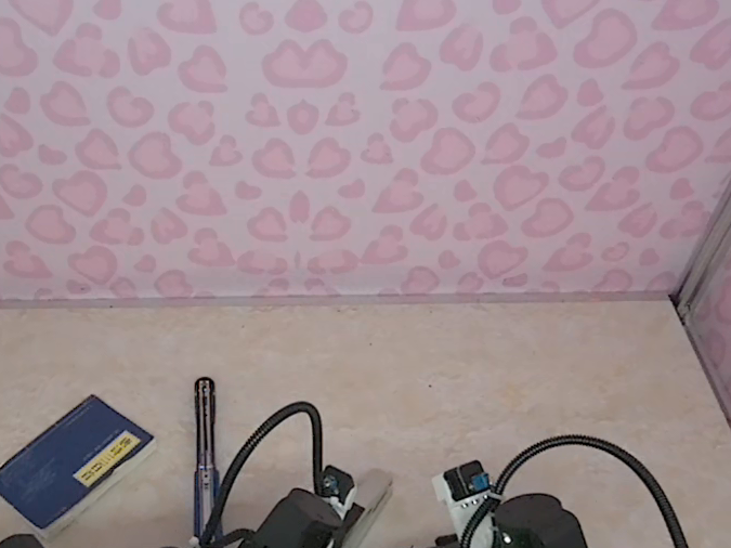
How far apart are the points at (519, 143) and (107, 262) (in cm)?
60.1
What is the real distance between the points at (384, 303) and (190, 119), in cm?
40.9
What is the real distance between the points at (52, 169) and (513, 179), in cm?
62.5
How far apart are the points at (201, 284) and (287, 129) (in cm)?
29.4
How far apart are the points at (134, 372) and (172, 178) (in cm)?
27.4
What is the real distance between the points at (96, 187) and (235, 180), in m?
0.189
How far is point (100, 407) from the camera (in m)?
1.096
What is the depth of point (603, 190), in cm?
112.4
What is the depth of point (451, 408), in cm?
110.4
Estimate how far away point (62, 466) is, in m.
1.031
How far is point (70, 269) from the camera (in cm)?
121.4
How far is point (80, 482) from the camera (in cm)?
100.9
